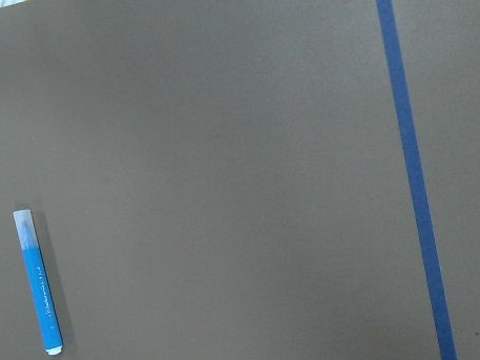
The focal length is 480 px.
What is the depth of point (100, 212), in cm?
42.6
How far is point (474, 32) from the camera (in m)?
0.337
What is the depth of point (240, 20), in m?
0.383
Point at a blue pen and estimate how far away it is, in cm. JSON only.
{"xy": [39, 286], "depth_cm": 43.6}
